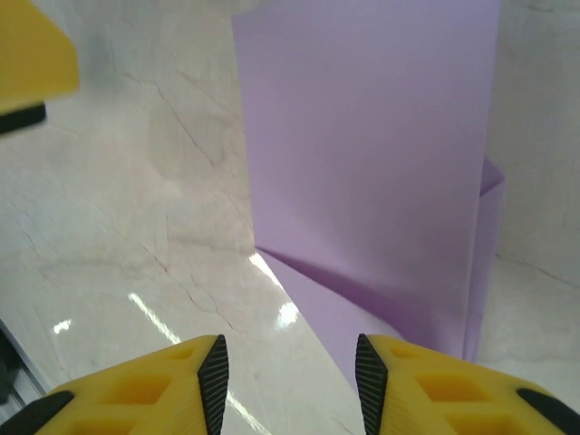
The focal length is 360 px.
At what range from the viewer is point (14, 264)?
0.27m

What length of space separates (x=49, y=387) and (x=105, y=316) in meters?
0.10

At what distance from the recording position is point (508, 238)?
0.413ft

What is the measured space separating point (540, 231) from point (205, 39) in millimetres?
168

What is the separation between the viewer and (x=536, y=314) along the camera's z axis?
12.4cm

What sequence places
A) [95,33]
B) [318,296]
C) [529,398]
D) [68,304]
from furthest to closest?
1. [68,304]
2. [95,33]
3. [318,296]
4. [529,398]

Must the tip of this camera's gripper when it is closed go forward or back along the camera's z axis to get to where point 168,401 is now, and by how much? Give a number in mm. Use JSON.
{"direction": "back", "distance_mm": 32}

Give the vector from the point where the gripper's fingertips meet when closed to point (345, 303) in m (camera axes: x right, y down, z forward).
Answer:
(0.021, -0.003, 0.042)

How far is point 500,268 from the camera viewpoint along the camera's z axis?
0.13 meters

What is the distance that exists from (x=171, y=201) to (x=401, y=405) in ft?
0.54

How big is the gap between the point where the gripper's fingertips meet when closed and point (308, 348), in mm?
77

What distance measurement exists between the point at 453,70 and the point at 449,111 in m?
0.01

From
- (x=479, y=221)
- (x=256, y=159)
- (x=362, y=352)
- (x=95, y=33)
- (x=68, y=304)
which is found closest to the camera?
(x=362, y=352)

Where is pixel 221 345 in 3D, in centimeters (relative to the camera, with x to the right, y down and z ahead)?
(-1.6, 3.2, 8.9)

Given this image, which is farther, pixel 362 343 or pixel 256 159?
pixel 256 159

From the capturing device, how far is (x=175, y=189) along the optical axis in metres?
0.19

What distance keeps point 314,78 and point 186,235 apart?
10.9 cm

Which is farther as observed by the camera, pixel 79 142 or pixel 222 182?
pixel 79 142

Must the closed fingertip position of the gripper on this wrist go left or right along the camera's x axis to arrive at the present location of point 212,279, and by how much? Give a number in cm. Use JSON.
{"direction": "left", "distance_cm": 4.0}

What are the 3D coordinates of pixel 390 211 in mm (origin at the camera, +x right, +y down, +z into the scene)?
(34, -2, 116)

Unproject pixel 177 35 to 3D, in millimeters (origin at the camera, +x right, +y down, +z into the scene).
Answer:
(-57, -96, 185)

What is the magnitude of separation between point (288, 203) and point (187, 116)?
8.4 cm

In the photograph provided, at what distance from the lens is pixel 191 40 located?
0.18 meters

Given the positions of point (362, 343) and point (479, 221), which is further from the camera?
point (479, 221)

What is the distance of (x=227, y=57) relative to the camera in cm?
17.2

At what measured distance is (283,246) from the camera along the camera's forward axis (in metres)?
0.15

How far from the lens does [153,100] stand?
0.20 m
